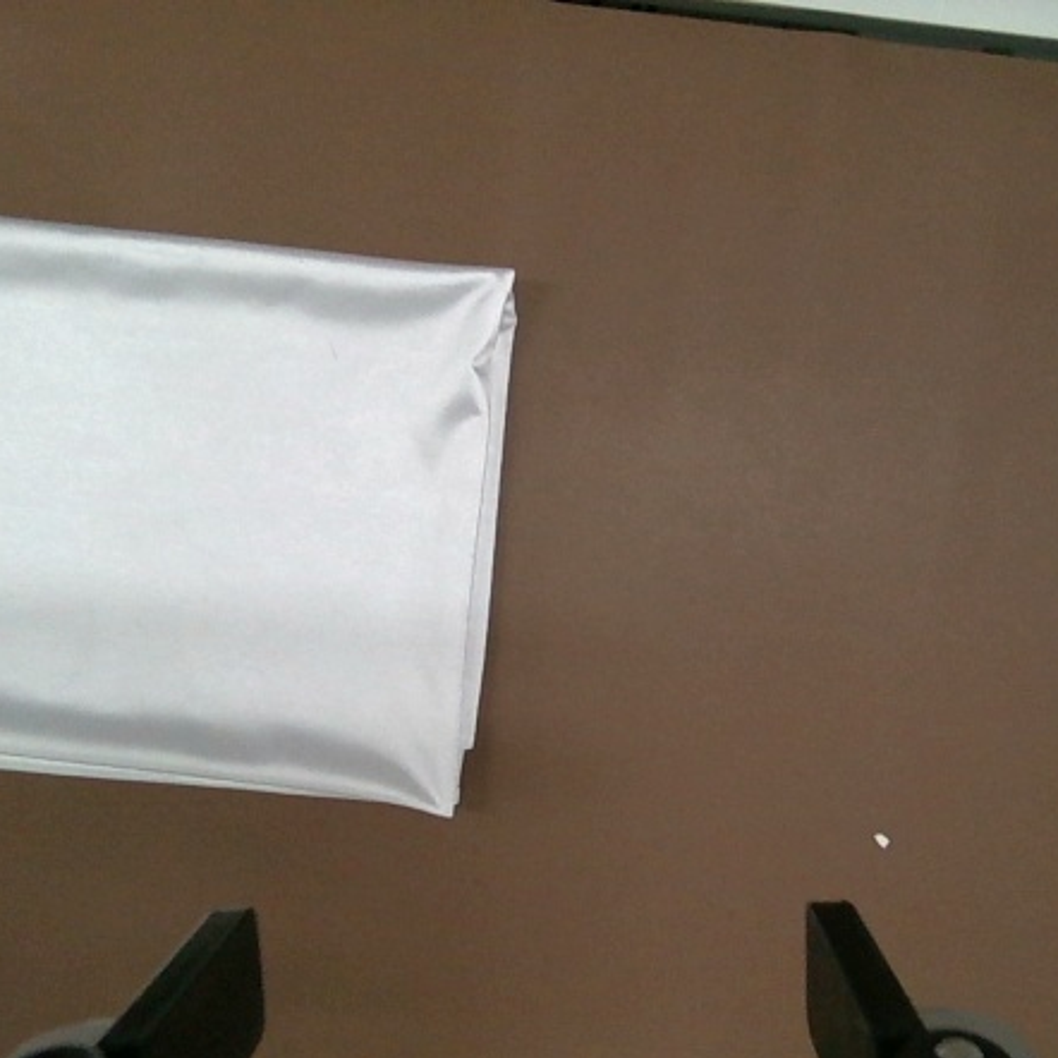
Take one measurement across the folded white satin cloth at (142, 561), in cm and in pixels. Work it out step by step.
True size ≈ 35.0 cm
Opposite edges: (121, 779), (174, 238)
Size in pixels = √((174 − 121)² + (779 − 238)²) = 544 px
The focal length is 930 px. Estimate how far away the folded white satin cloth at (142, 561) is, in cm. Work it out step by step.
Distance = focal length × true size ÷ size in pixels = 930 × 35.0 ÷ 544 = 59.8 cm
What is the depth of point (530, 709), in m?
0.61
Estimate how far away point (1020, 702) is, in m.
0.62
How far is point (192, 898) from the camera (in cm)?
61.1
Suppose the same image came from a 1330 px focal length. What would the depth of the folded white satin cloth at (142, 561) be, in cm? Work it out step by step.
Distance = focal length × true size ÷ size in pixels = 1330 × 35.0 ÷ 544 = 85.6 cm
